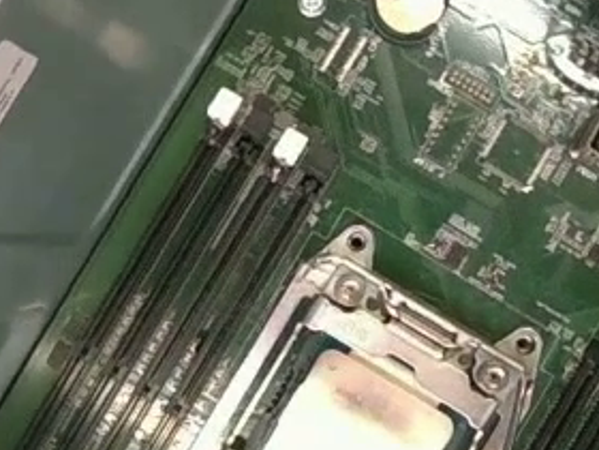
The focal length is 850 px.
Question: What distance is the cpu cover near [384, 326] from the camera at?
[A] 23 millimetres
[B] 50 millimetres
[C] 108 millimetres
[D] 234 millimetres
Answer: [D] 234 millimetres

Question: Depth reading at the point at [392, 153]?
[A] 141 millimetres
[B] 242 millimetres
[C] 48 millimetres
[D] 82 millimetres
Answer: [B] 242 millimetres

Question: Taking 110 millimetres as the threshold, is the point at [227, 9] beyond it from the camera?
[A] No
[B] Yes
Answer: [B] Yes

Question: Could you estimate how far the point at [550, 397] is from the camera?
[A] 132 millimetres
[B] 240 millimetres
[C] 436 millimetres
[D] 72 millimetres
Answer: [B] 240 millimetres

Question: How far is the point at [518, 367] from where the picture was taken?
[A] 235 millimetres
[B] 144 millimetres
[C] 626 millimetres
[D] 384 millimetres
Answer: [A] 235 millimetres

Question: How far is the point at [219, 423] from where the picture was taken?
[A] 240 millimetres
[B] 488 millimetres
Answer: [A] 240 millimetres

